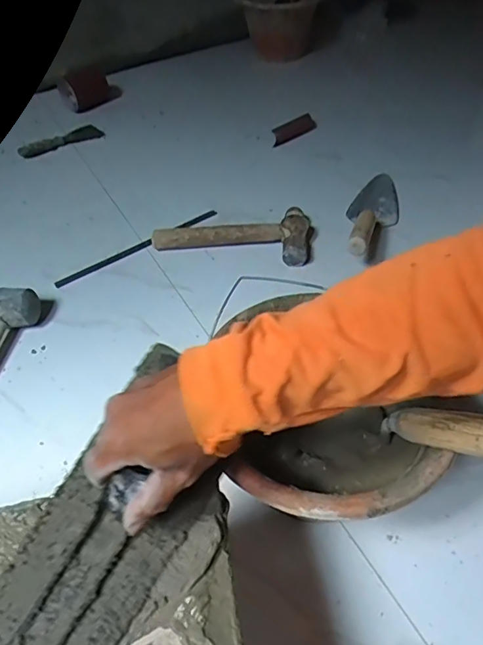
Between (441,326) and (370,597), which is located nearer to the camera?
(441,326)

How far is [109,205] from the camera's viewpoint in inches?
41.50

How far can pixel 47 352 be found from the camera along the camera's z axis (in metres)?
0.78

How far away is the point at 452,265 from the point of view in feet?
0.88

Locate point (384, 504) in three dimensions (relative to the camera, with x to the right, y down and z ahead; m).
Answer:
(0.120, 0.152, 0.413)

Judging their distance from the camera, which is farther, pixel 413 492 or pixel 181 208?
pixel 181 208

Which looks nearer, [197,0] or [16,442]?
[16,442]

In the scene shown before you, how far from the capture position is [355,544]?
552 mm

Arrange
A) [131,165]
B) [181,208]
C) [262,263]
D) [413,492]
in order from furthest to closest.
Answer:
[131,165]
[181,208]
[262,263]
[413,492]

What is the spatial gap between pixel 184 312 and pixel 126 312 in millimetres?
98

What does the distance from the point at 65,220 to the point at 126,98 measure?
0.65 m

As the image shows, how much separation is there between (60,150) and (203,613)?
1211 mm

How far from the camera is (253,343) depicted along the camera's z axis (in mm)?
303

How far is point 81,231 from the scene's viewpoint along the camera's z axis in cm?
100.2

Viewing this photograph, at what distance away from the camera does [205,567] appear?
0.36 m

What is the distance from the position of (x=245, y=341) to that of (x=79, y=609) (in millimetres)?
221

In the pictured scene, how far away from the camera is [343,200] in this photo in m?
1.09

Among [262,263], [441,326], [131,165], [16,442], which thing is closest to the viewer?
[441,326]

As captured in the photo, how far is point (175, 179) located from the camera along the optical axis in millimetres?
1129

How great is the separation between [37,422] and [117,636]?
413 millimetres

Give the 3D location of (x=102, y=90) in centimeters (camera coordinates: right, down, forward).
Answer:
(-40.1, -66.8, 143.0)

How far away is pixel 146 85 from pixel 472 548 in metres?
1.52

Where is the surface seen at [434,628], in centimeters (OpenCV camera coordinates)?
(19.3, 30.6, 49.6)
